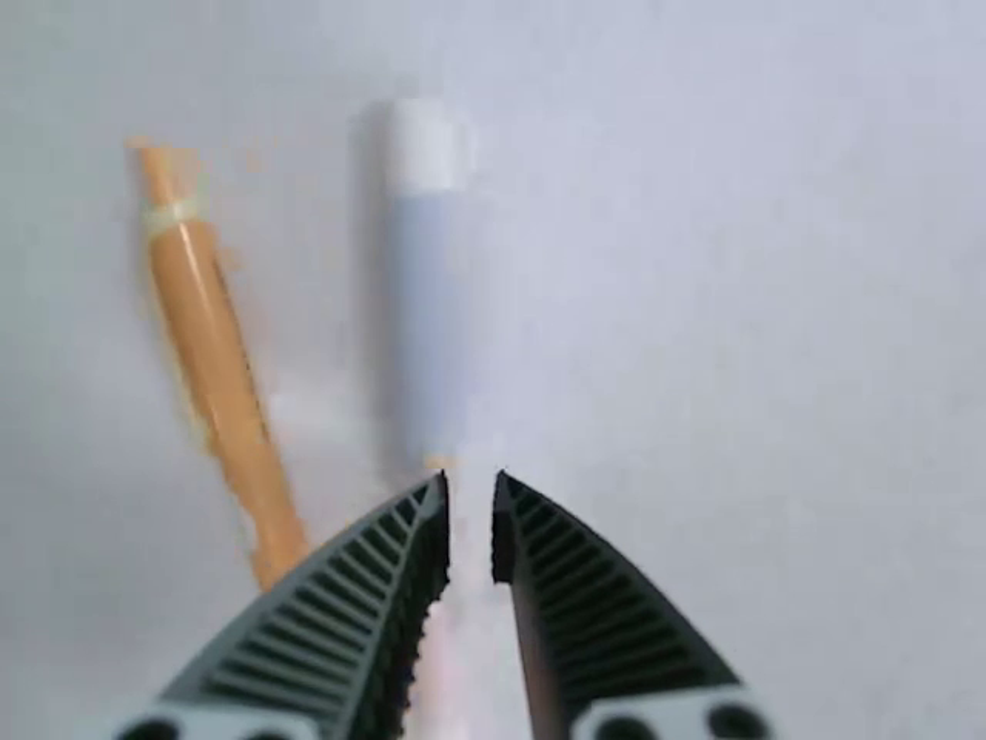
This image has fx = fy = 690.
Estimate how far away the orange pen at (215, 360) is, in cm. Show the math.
Actual span ≈ 1.5 cm
Edge pixels: (178, 372), (247, 351)
Apparent span = sqrt((247 - 178)^2 + (372 - 351)^2) = 72 px
Distance = focal length * actual span / apparent span = 690 * 1.5 / 72 = 14.4 cm
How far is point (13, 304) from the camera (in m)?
0.138
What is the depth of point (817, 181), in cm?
13.8
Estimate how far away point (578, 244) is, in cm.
14.0
